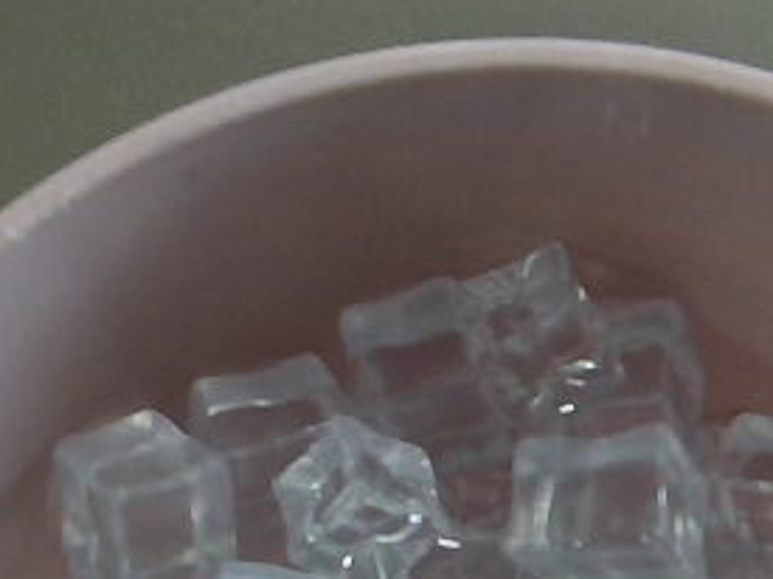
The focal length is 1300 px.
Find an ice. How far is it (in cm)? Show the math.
Position in the image: (147, 490)
Edges: (63, 524), (231, 507)
Span in pixels = √((231 − 63)² + (524 − 507)²) = 169 px
Physical span ≈ 2.6 cm
Distance = focal length × physical span / span in pixels = 1300 × 2.6 / 169 = 20.0 cm
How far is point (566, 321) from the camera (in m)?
0.199
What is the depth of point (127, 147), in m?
0.147
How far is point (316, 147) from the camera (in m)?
0.159
